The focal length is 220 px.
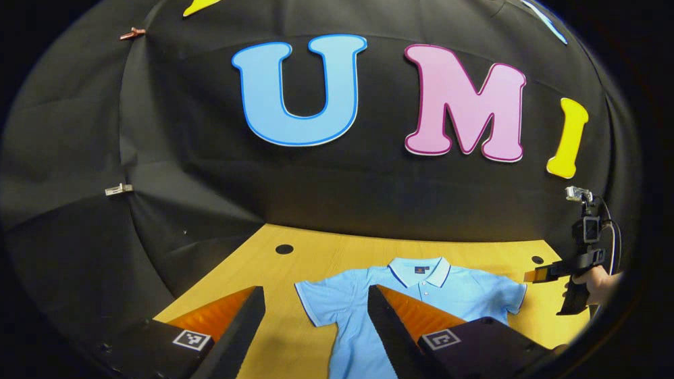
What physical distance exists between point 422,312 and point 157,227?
75.4 cm

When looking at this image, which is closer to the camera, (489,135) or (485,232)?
(489,135)

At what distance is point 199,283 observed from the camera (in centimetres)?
40.0

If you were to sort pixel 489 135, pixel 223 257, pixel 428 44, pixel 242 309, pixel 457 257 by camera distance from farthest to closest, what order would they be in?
1. pixel 223 257
2. pixel 457 257
3. pixel 489 135
4. pixel 428 44
5. pixel 242 309

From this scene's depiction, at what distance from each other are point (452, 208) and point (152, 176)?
89.1 cm

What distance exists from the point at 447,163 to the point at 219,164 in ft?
2.015

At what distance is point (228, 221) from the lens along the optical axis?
668mm

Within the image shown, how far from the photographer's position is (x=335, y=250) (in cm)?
58.9

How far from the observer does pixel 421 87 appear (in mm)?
404

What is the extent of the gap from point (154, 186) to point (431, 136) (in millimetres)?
791

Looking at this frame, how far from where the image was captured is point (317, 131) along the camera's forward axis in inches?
19.15

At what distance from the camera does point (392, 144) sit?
0.476m

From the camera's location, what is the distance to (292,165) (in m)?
0.546

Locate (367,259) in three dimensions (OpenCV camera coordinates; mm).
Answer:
(84, 211, 552)

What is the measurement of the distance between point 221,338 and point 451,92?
55.5cm

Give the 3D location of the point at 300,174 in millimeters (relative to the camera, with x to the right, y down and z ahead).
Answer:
(-93, -44, 557)

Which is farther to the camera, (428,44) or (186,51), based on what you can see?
(186,51)

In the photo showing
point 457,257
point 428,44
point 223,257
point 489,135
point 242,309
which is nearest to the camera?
point 242,309

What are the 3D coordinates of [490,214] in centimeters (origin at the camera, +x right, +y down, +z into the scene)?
(44.8, 7.9, 51.5)

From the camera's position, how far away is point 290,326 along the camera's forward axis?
0.326m

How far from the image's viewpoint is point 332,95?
1.461 feet

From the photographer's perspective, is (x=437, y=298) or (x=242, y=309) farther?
(x=437, y=298)

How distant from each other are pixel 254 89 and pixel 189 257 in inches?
25.41
